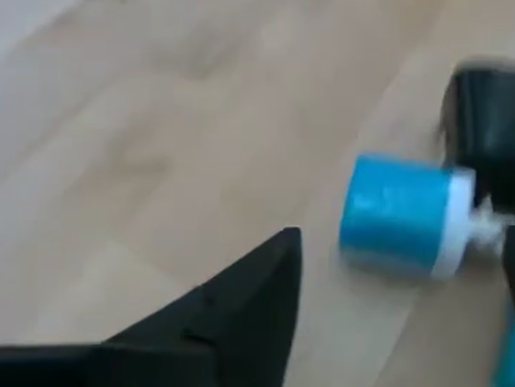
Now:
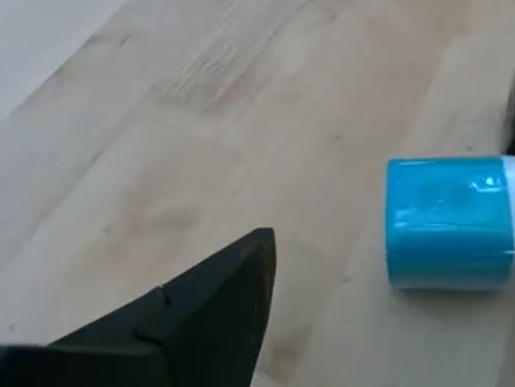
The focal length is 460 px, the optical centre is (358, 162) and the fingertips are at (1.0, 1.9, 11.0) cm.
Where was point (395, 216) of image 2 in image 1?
[354, 203]
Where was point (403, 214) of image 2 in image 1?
[363, 203]
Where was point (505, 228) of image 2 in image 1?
[439, 228]
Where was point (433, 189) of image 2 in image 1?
[391, 188]
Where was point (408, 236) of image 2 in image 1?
[364, 222]
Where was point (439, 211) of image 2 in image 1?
[391, 207]
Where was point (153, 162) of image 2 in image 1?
[139, 112]
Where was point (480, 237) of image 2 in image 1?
[418, 231]
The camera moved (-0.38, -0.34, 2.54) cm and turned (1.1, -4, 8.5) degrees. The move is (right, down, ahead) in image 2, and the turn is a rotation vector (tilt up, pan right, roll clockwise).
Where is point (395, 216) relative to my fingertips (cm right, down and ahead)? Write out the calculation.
In image 1: (354, 203)
Lens distortion: small
Corrected for the turn = (354, 203) rotated by (-1.1, 4, -8.5) degrees = (393, 210)
Parallax in y = 210 - 216 = -6 px, too small to triangulate
Depth by eye: about 10.7 cm
Right of the camera = (x - centre x) * depth / focal length = (395 - 358) * 10.7 / 460 = 0.9 cm
Down from the camera = (y - centre y) * depth / focal length = (216 - 162) * 10.7 / 460 = 1.3 cm
From the fingertips = (right, down, depth) - fingertips = (0.9, 1.3, 10.7) - (1.0, 1.9, 11.0) = (-0.1, -0.6, -0.3) cm
Between the fingers? yes
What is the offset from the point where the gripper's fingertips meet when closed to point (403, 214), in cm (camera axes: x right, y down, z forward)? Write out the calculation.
In image 1: (363, 203)
Lens distortion: small
Corrected for the turn = (363, 203) rotated by (-1.1, 4, -8.5) degrees = (402, 208)
Parallax in y = 208 - 214 = -6 px, too small to triangulate
Depth by eye: about 10.7 cm
Right of the camera = (x - centre x) * depth / focal length = (403 - 358) * 10.7 / 460 = 1.0 cm
Down from the camera = (y - centre y) * depth / focal length = (214 - 162) * 10.7 / 460 = 1.2 cm
From the fingertips = (right, down, depth) - fingertips = (1.0, 1.2, 10.7) - (1.0, 1.9, 11.0) = (0.0, -0.7, -0.3) cm
Between the fingers? yes
